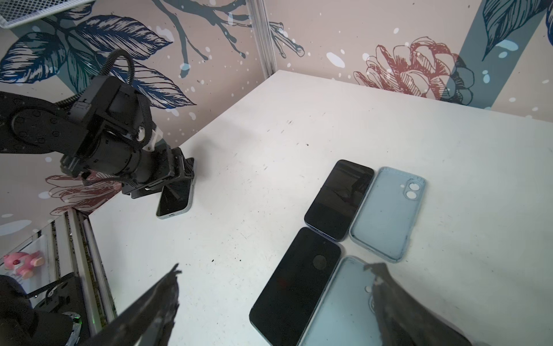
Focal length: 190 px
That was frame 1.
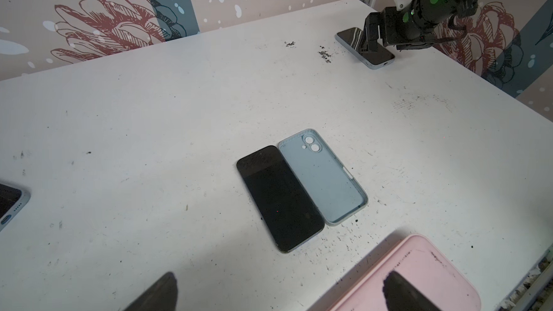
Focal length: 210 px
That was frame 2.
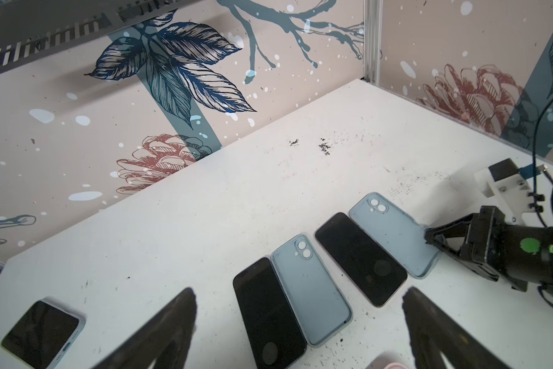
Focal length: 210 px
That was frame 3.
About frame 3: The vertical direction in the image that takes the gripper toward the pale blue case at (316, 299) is down.
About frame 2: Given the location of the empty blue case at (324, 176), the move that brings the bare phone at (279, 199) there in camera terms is 70 millimetres right, 28 millimetres up and 28 millimetres forward.
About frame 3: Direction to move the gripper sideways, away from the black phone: left.
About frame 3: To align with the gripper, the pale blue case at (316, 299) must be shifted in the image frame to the left.
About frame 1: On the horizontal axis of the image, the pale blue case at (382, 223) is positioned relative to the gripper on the right.
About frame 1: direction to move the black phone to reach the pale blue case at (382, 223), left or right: right
